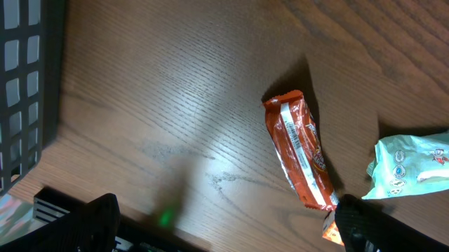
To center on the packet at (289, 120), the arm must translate right.
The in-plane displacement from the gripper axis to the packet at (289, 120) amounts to 65 millimetres right and 25 millimetres down.
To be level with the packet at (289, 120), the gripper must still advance 143 millimetres.
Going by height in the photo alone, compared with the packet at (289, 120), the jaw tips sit lower.
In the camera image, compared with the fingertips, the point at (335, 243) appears lower.
